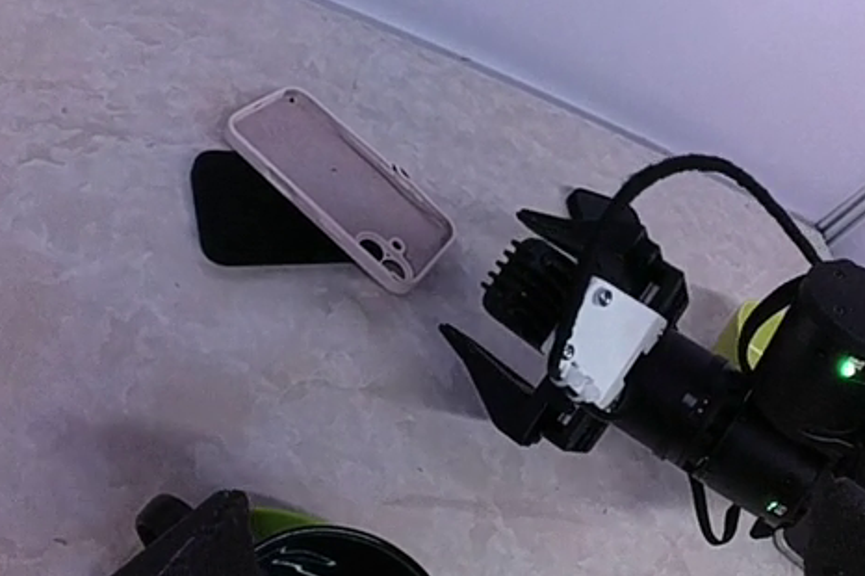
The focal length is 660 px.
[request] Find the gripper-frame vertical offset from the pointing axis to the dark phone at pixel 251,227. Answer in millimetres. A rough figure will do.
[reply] Down: 78 mm.
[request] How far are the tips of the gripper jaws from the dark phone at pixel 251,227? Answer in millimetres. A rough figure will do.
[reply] Approx. 300 mm.
